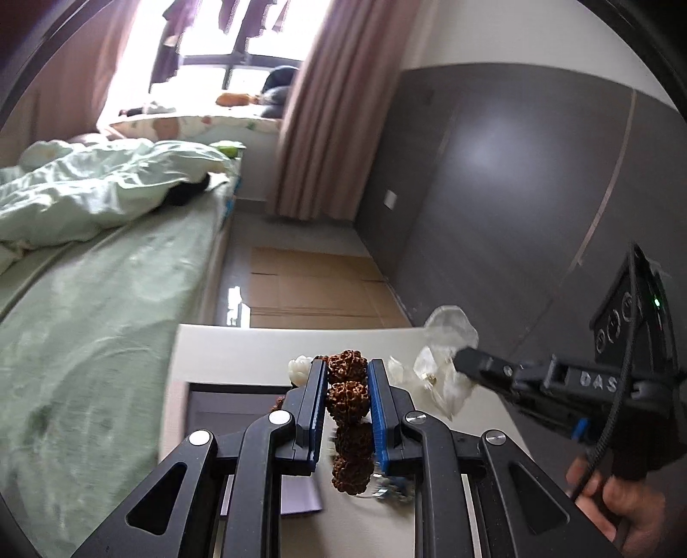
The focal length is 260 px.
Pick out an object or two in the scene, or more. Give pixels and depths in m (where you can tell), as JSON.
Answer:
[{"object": "bag", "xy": [447, 344]}, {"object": "green duvet", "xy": [86, 206]}, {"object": "white table", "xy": [241, 352], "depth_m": 0.298}, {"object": "grey wall panel", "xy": [494, 193], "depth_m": 0.710}]

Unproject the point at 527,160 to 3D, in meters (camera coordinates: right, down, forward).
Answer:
(0.541, -0.412, 0.571)

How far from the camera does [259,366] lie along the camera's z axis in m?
0.291

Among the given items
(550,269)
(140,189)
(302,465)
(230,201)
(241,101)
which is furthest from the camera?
(241,101)

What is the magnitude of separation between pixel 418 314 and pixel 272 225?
1.027 metres

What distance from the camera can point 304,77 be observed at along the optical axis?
1.031 metres

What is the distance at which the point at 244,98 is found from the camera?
5.033ft

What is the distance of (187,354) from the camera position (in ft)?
0.882

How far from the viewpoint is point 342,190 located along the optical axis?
1572 millimetres

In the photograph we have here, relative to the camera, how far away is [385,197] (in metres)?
1.388

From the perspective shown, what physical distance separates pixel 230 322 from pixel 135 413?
727mm

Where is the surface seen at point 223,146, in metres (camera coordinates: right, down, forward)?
(-0.554, -0.692, 0.968)

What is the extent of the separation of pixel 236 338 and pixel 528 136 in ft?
2.980

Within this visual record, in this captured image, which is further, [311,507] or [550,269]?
[550,269]

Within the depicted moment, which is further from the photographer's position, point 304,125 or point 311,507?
point 304,125

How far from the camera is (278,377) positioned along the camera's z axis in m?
0.287

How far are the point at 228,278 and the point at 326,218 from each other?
37.95 inches

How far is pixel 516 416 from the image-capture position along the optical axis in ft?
1.932
